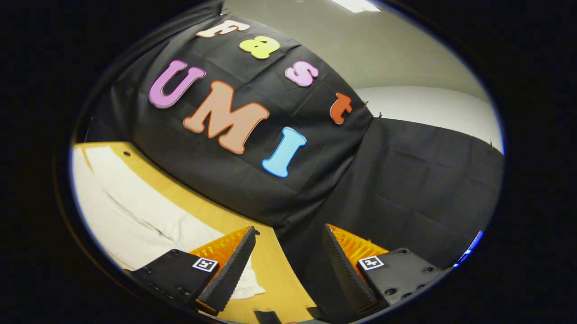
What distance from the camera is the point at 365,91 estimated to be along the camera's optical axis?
1.48 metres

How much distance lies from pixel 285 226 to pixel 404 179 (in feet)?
2.93

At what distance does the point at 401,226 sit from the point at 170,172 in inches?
54.87

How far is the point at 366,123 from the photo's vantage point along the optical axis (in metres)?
1.03

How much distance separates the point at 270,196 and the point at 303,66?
0.93m

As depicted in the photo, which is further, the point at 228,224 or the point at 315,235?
the point at 315,235

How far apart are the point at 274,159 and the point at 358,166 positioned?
61.6 cm

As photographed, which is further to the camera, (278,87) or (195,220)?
(278,87)

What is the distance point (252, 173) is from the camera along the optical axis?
74.5cm

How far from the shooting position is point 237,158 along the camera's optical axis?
2.306 feet

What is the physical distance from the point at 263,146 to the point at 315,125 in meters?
0.35

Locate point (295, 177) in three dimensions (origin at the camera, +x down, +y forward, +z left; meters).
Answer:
(0.078, 0.852, -0.036)

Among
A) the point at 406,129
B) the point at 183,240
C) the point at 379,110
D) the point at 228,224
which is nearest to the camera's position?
the point at 183,240

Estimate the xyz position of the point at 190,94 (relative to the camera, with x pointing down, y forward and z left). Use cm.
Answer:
(-40.0, 50.1, 48.9)

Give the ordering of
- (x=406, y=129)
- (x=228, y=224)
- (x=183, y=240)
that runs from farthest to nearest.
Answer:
(x=406, y=129) → (x=228, y=224) → (x=183, y=240)

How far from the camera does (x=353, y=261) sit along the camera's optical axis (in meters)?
0.07

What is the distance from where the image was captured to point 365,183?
906 millimetres

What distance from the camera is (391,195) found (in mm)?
754

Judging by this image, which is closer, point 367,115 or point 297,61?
point 297,61

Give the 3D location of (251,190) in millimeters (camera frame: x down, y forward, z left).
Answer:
(152, 755, 205)

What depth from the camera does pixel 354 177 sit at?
0.94 meters

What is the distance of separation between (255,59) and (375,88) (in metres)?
1.59

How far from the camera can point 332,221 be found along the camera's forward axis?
2.872 feet
